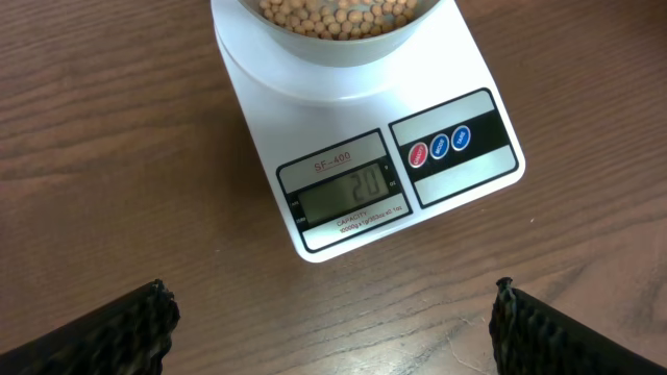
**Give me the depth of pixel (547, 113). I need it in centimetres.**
about 22.9 centimetres

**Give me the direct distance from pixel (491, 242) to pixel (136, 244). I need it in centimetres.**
about 22.6 centimetres

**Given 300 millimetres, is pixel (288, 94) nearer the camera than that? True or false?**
true

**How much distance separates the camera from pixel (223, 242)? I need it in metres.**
about 0.214 metres

